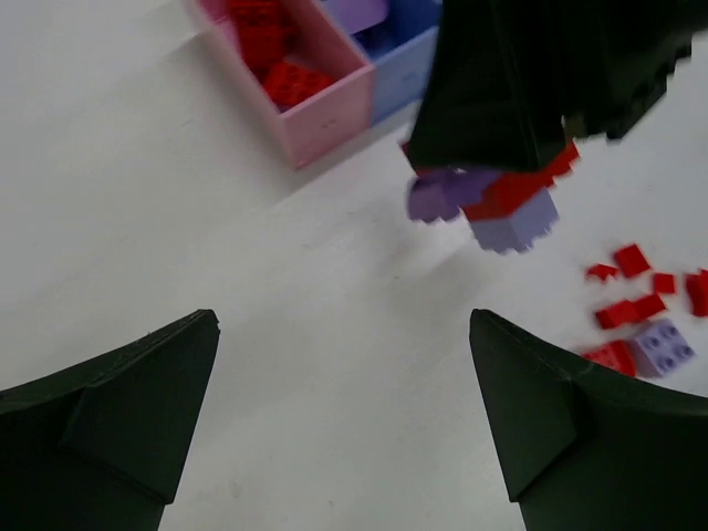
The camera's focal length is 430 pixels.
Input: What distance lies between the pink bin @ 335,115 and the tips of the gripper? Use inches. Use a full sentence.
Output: The pink bin @ 335,115 is located 8.3 inches from the end effector's fingertips.
